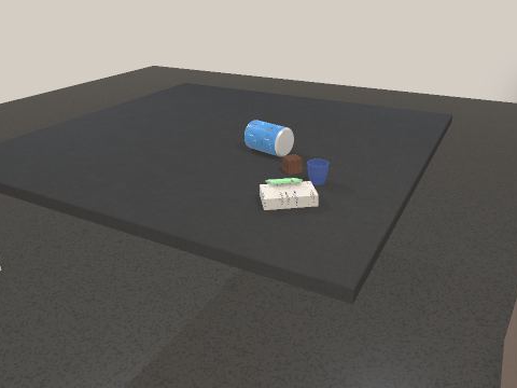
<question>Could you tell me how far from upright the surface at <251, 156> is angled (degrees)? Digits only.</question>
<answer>90</answer>
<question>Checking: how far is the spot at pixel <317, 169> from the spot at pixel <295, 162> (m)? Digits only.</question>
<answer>0.08</answer>
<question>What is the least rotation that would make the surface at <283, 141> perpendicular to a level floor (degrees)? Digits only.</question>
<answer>1</answer>
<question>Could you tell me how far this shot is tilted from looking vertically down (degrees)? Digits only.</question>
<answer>64</answer>
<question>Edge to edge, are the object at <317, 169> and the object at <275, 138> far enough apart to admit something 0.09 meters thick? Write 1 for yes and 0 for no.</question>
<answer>1</answer>
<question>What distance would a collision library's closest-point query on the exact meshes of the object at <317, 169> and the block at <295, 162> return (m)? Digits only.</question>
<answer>0.04</answer>
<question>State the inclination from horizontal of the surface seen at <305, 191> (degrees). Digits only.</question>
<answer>2</answer>
